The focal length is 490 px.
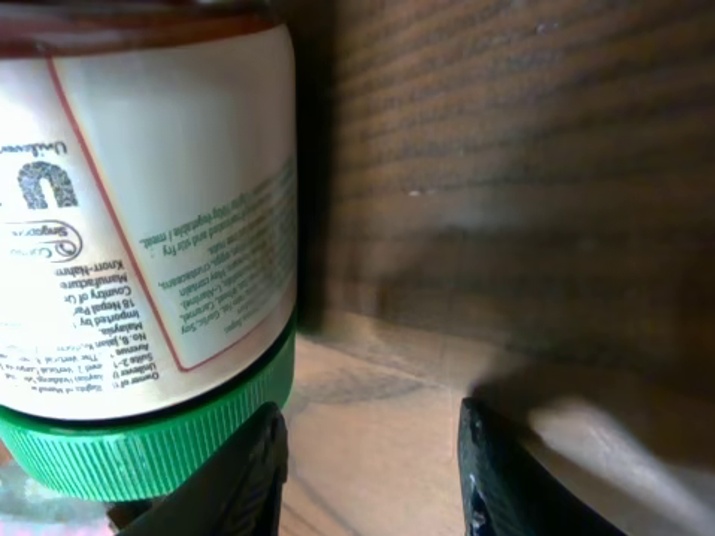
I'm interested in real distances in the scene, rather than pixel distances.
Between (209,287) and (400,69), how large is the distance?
0.047m

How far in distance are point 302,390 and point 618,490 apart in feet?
0.284

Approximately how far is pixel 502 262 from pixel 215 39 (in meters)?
0.054

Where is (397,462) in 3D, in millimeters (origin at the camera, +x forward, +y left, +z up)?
(118, -10, -48)

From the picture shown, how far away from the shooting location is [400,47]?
76 millimetres

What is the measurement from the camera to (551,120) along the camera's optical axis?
2.49 inches

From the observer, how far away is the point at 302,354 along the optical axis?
0.437 ft

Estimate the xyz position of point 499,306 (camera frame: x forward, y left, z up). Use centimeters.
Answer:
(8.0, -2.4, -0.6)

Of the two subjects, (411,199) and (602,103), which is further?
(411,199)

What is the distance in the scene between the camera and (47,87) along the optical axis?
58mm

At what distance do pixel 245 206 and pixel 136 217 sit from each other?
1.8 cm

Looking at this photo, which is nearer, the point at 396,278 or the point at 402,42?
the point at 402,42

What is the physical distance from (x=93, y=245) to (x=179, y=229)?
0.012 metres

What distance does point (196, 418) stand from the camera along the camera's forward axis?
0.293 feet

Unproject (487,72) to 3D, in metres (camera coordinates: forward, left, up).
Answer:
(0.067, -0.018, 0.027)

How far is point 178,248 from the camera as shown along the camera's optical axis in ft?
0.245

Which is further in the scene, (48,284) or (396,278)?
(396,278)

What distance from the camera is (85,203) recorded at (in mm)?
65

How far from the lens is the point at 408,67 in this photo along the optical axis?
0.076m

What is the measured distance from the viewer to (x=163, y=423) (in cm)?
8.6
